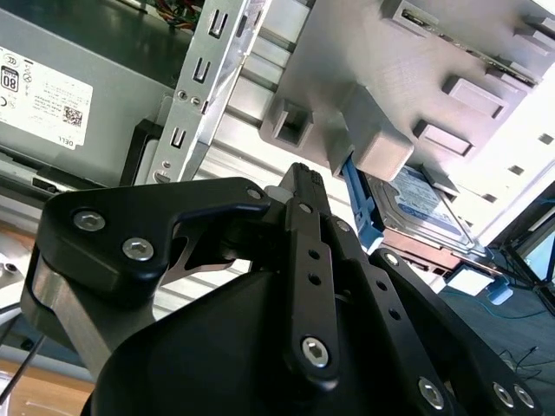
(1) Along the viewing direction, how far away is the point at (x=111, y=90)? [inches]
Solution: 7.2 in or so.
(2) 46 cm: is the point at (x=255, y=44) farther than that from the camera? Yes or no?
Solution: no
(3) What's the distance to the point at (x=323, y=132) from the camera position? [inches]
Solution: The depth is 13.8 in.
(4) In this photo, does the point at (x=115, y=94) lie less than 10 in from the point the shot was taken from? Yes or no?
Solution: yes
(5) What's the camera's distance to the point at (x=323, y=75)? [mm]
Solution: The point at (x=323, y=75) sits about 321 mm away.
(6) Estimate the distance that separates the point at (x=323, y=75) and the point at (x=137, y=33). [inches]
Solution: approx 6.4 in
